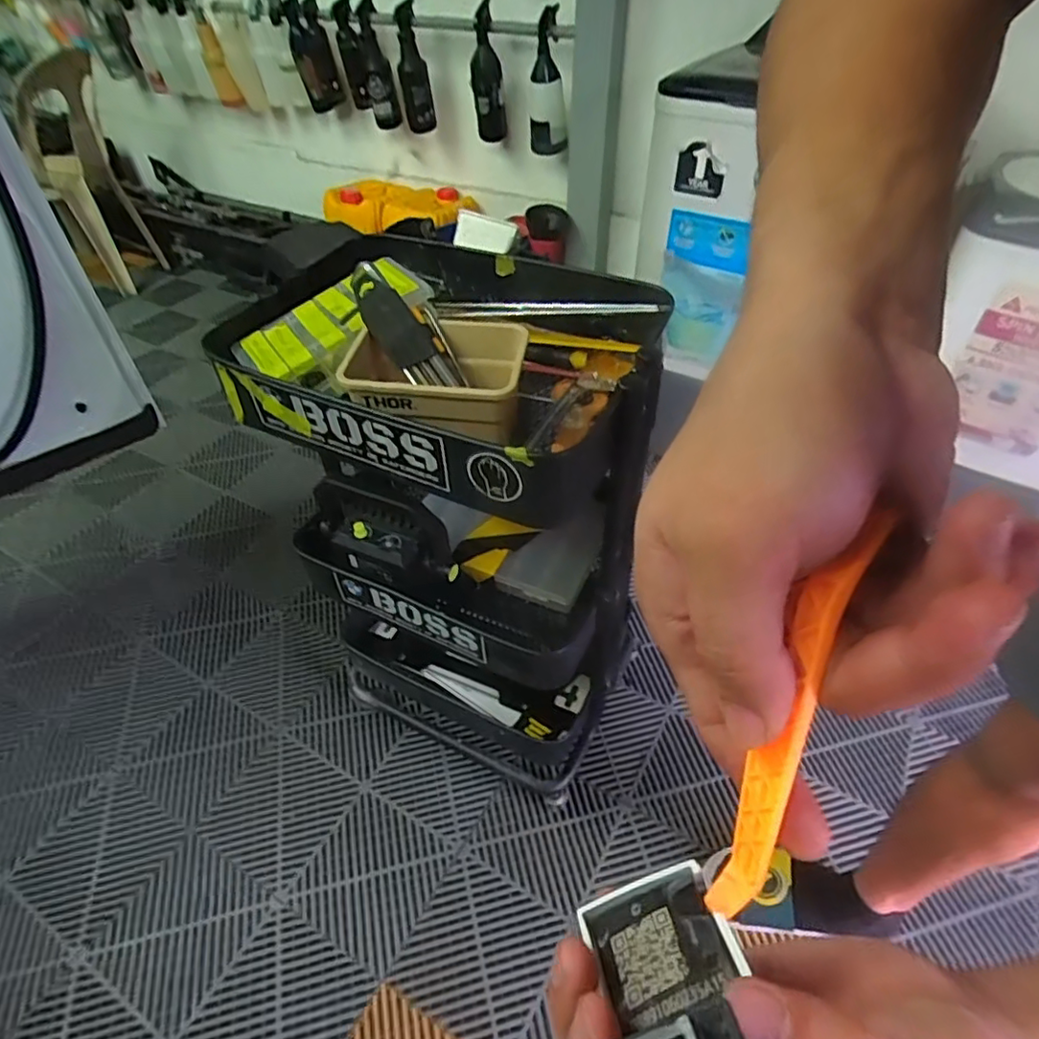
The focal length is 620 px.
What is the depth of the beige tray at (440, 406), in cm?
57.5
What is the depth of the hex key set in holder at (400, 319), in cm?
58.3
